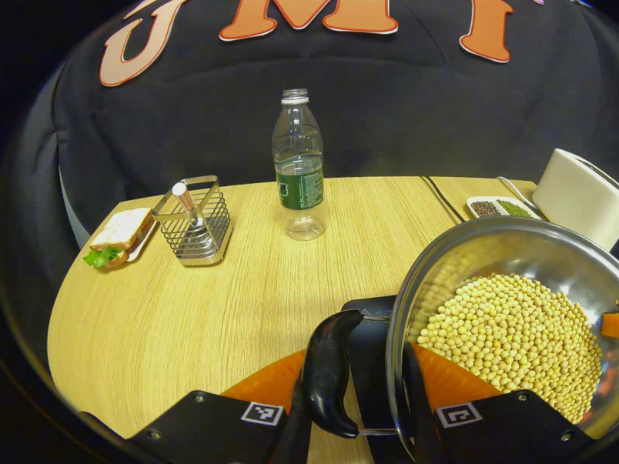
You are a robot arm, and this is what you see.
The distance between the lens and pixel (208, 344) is 23.4 cm.
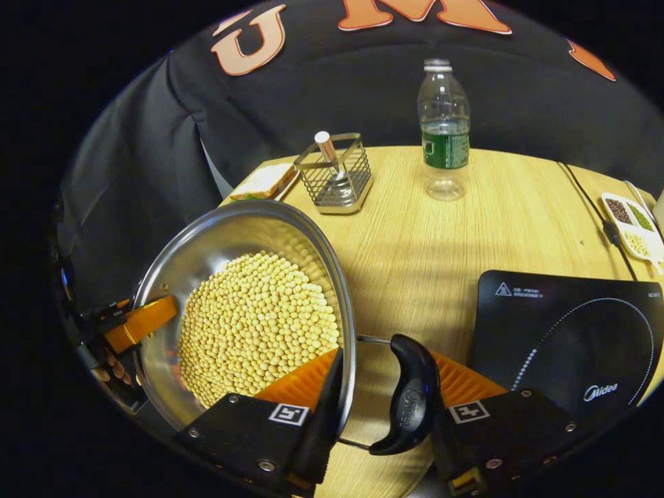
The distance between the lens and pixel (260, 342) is 16.1 cm.
